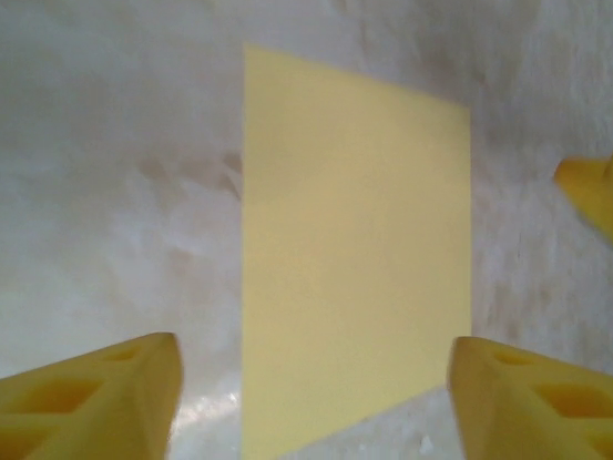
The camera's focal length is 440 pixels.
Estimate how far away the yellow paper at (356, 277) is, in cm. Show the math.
Physical size ≈ 19.5 cm
Edge pixels: (356, 421), (357, 75)
Size in the image = sqrt((357 - 356)^2 + (421 - 75)^2) = 346 px
Distance = focal length * physical size / size in the image = 440 * 19.5 / 346 = 24.8 cm
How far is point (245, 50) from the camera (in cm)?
20.1
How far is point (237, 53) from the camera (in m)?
0.199
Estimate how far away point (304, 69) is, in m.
0.224
